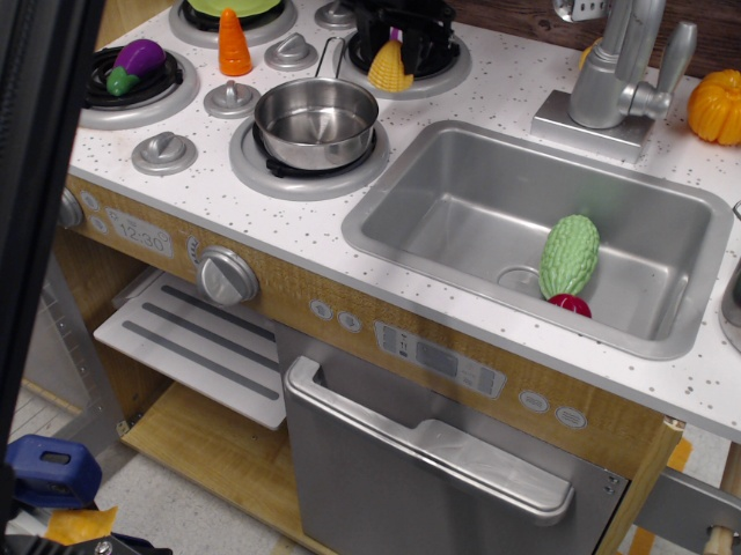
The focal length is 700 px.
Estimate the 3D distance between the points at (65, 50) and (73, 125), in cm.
2.3
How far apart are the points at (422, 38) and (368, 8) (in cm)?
5.2
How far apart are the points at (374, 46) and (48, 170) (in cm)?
43.0
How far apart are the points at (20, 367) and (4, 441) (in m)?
0.024
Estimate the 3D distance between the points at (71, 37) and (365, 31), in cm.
40.1
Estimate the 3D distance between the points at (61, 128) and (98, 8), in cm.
4.0
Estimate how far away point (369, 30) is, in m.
0.576
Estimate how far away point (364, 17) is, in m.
0.566
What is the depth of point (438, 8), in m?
0.540
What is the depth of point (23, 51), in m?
0.204
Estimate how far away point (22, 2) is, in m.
0.205
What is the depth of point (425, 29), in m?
0.552
